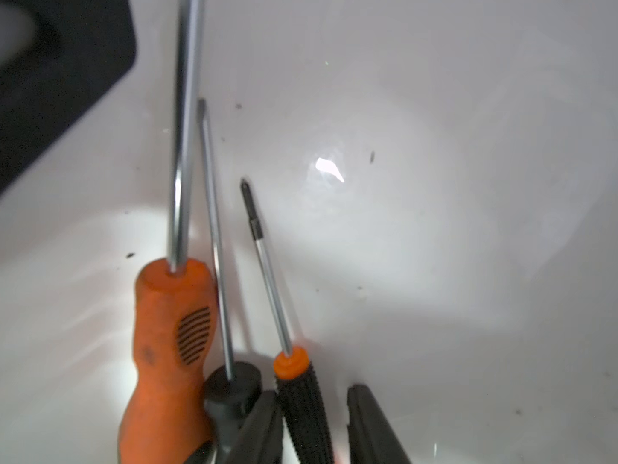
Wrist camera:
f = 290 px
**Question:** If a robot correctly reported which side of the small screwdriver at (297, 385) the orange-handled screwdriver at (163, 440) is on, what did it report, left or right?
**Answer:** Left

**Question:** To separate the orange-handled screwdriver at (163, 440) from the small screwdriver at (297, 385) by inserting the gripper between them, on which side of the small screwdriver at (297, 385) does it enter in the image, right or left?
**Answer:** Left

